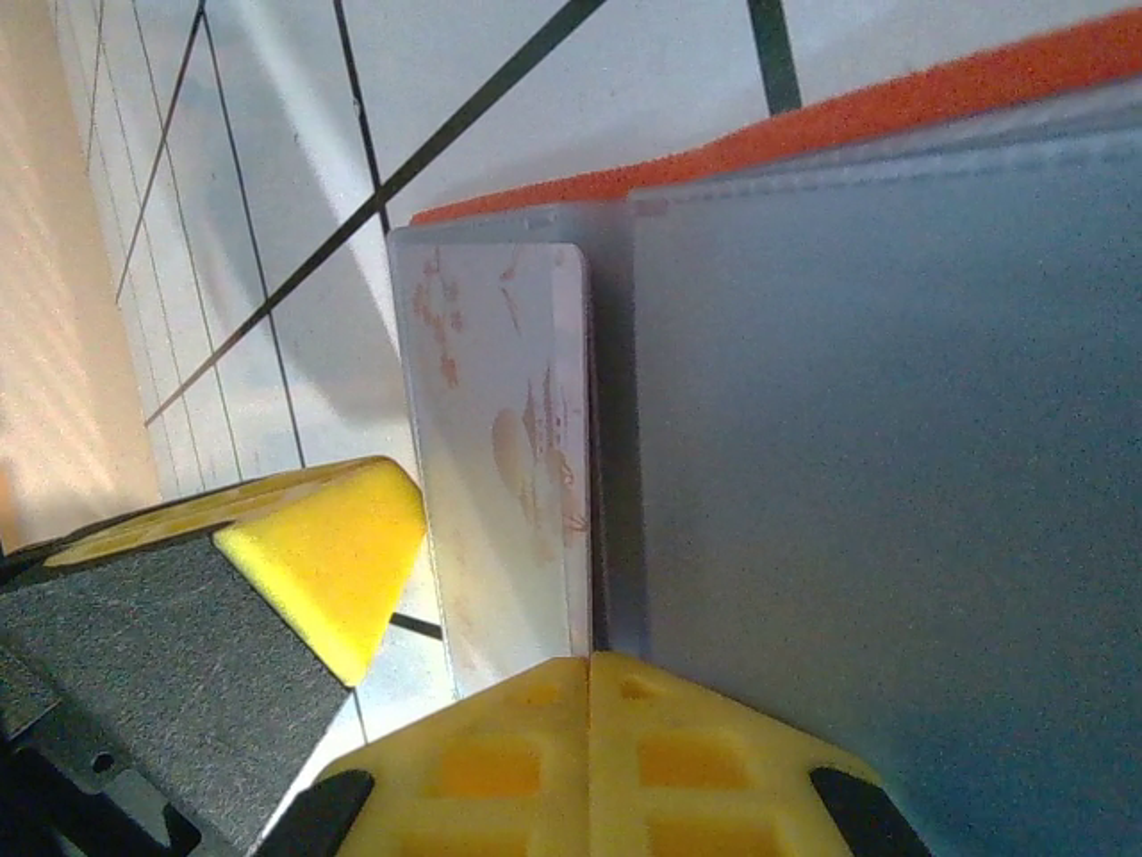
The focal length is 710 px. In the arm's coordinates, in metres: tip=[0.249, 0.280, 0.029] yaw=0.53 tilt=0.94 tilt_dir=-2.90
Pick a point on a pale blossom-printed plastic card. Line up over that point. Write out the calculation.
Pale blossom-printed plastic card: at (509, 447)
Spot straight below the gripper: (645, 668)
Offset right in the image ~ -0.025 m
Offset up in the image ~ 0.029 m
Image right, in the arm's axes = (cos(yaw), sin(yaw)) = (cos(0.53), sin(0.53)) = (0.863, 0.506)
Image up, in the arm's axes = (-sin(yaw), cos(yaw)) = (-0.506, 0.863)
Move = offset right * image right + offset up * image up = -0.025 * (0.863, 0.506) + 0.029 * (-0.506, 0.863) = (-0.036, 0.012) m
New position = tip + move = (0.249, 0.280) + (-0.036, 0.012) = (0.213, 0.292) m
Distance to move = sqrt((-0.036)**2 + 0.012**2) = 0.038 m
Already lined up (within 0.02 m)? 0.038 >= 0.02, so no
